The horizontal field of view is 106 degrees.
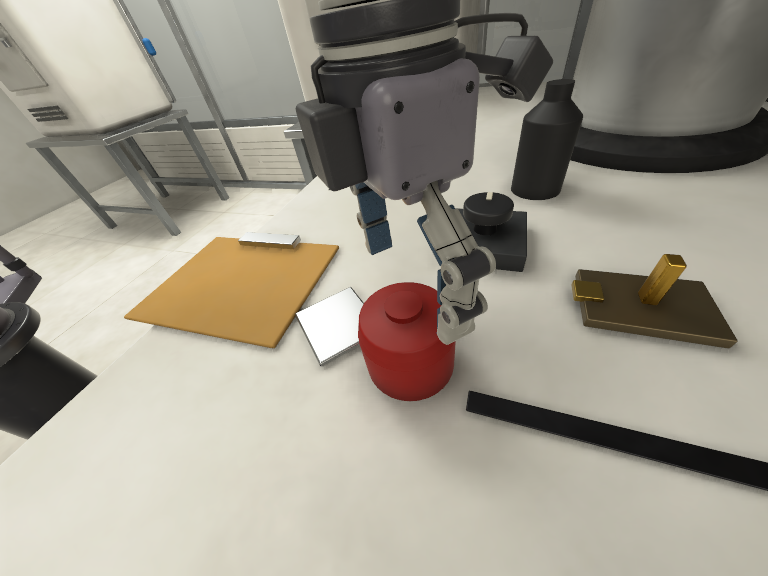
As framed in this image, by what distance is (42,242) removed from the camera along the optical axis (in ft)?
8.97

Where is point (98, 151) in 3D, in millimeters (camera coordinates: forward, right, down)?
(3610, -3562, -1703)

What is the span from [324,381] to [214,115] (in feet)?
10.39

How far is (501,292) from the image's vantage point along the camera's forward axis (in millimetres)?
393

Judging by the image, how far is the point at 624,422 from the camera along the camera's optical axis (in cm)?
26.1

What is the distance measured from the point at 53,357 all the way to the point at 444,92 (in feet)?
2.17

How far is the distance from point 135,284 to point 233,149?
1546mm

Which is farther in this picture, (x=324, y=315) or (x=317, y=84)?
(x=324, y=315)

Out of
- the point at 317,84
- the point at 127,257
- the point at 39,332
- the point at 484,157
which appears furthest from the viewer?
the point at 127,257

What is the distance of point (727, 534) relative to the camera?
0.20 m

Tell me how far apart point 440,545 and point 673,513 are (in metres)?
0.17

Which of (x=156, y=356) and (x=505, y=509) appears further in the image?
(x=156, y=356)

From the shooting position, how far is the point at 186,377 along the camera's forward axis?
360mm

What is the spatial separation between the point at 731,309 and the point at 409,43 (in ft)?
1.50

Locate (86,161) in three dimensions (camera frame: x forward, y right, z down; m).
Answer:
(3.518, -3.617, -1.538)

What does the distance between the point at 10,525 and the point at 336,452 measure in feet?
1.00

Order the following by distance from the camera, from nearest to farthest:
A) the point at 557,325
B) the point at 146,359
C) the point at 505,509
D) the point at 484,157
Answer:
the point at 505,509
the point at 557,325
the point at 146,359
the point at 484,157

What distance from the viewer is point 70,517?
265mm

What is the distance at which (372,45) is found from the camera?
10.9 cm

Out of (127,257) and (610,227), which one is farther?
(127,257)

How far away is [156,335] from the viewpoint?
0.42m

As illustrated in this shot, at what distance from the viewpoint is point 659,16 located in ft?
1.56

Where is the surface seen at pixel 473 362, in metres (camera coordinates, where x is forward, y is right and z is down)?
(0.323, 0.100, 0.083)
